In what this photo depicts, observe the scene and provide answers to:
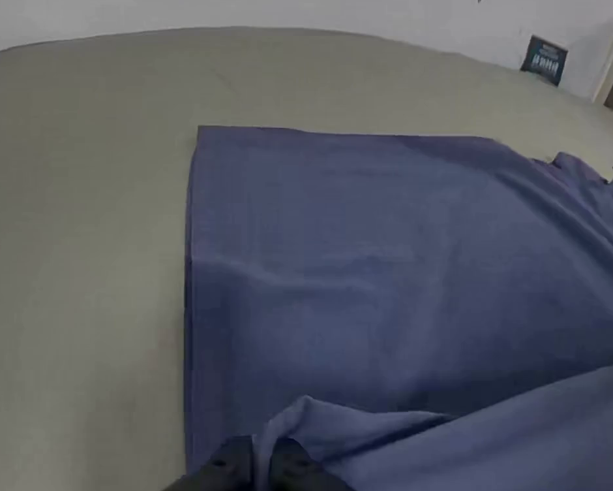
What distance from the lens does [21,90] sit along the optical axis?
428mm

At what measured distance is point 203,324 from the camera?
0.661 feet

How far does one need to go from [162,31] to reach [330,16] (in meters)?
0.391

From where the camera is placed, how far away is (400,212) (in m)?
0.284

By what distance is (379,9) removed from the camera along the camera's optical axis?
31.37 inches

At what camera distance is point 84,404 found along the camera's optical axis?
0.517ft

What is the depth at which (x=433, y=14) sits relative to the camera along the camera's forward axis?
81.7cm

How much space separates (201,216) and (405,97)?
1.270 feet

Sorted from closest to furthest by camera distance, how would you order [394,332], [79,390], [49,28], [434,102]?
[79,390] < [394,332] < [434,102] < [49,28]

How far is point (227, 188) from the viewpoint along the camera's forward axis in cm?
28.3

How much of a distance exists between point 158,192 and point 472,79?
2.239ft

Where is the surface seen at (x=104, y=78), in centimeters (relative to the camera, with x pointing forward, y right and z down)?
(45.6, -28.5, -25.4)

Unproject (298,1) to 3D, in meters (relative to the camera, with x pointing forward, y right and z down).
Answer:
(0.759, -0.003, -0.575)

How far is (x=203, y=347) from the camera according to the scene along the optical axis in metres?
0.192

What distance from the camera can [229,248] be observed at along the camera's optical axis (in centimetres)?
23.9

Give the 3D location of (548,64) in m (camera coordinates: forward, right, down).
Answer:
(0.940, 0.773, -0.587)

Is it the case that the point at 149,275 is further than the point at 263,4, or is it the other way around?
the point at 263,4

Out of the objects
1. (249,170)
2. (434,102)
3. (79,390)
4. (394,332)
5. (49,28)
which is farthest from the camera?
(49,28)

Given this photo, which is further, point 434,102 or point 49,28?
point 49,28

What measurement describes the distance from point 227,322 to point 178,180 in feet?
0.485

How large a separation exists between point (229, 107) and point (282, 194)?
7.20 inches

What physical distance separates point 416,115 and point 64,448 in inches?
19.83

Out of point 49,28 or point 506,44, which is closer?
point 49,28
